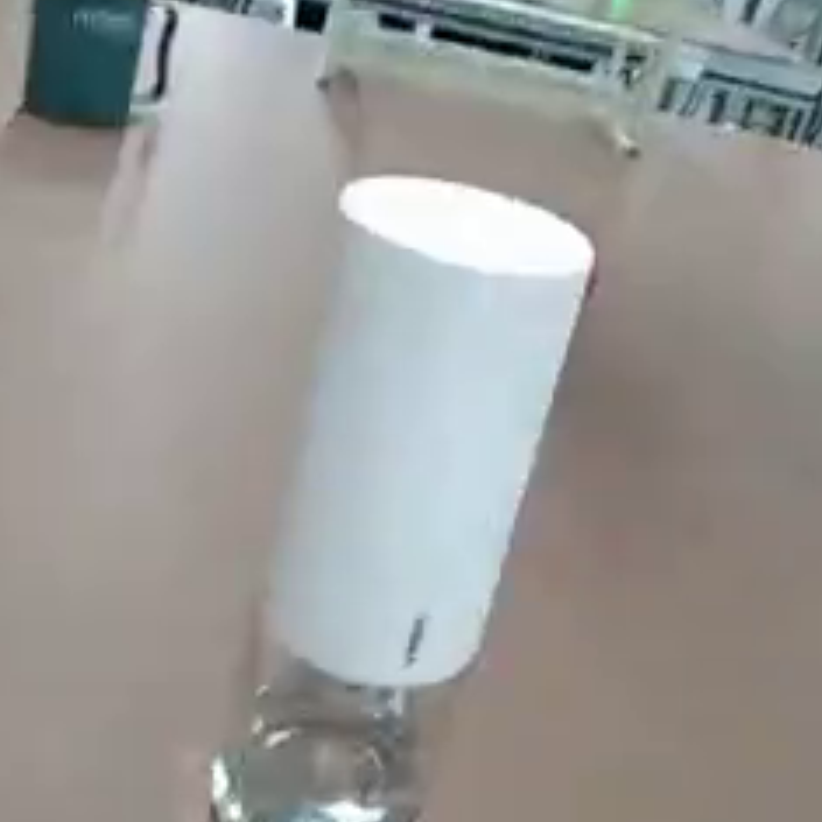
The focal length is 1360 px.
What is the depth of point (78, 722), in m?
0.41
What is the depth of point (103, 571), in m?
0.48
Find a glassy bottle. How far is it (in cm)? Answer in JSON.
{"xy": [323, 778], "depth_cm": 35.7}
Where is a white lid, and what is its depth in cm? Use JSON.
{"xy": [424, 438], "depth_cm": 31.2}
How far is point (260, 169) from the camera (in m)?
0.97
